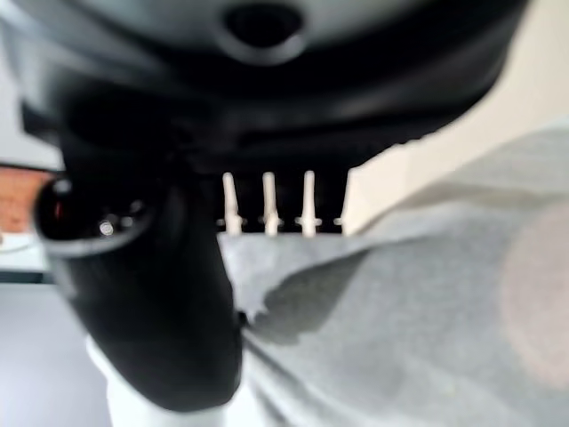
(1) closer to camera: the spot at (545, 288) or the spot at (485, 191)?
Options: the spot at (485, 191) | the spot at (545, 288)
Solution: the spot at (545, 288)
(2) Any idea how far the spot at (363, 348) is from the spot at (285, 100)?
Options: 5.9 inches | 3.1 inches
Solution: 3.1 inches
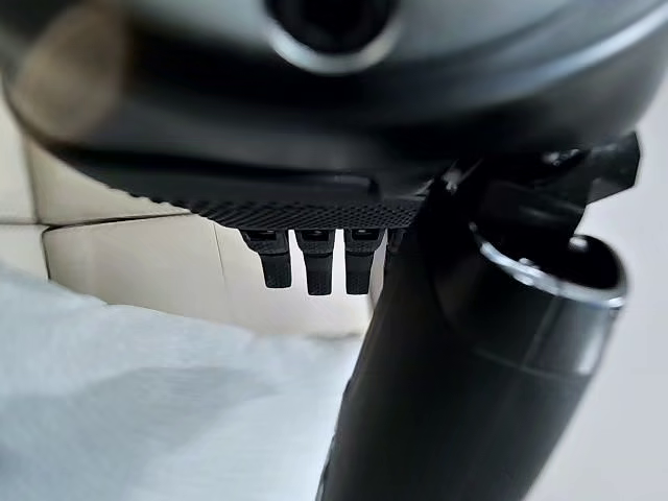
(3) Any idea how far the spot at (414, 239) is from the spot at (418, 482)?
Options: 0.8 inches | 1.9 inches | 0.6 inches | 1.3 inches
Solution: 1.9 inches
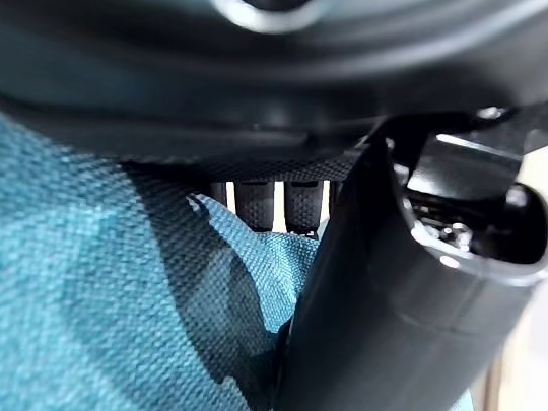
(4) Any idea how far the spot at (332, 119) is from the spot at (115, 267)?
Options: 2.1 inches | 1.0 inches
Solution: 2.1 inches
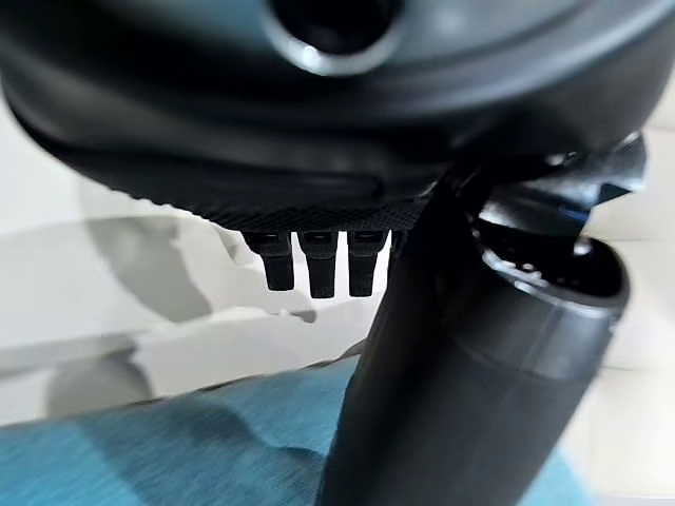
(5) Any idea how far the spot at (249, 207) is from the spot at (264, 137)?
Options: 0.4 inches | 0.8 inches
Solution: 0.8 inches
